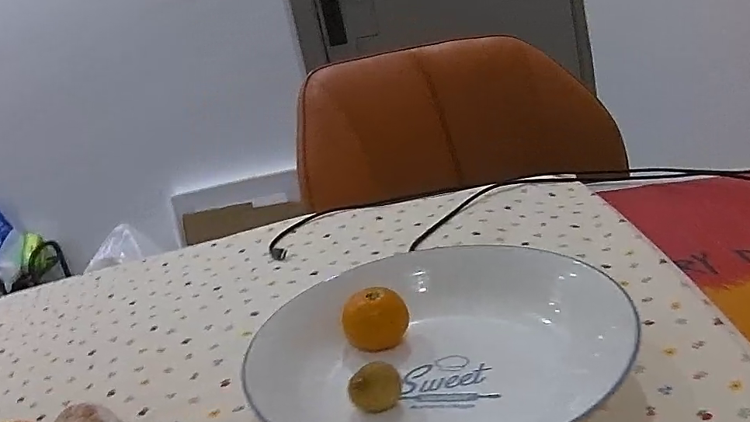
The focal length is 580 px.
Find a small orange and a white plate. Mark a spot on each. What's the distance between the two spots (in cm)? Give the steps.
Small orange: at (373, 315), depth ≈ 34.0 cm
White plate: at (520, 340), depth ≈ 32.3 cm
Difference across the image ≈ 8.6 cm
Depth difference = 34.0 − 32.3 = 1.7 cm
Straight-line distance = √(difference across the image² + depth difference²) = √(8.6² + 1.7²) = 8.8 cm
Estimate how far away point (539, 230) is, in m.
0.479
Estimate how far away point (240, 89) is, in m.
1.709
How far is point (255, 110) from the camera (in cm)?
173.3
